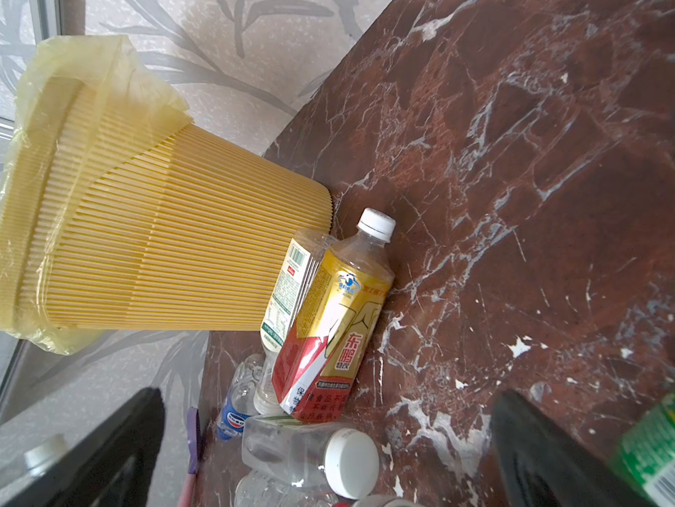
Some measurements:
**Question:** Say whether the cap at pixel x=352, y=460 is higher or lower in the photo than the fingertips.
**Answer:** lower

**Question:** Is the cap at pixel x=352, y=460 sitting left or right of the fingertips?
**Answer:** right

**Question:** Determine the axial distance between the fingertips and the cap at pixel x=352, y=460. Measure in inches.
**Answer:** 3.2 in

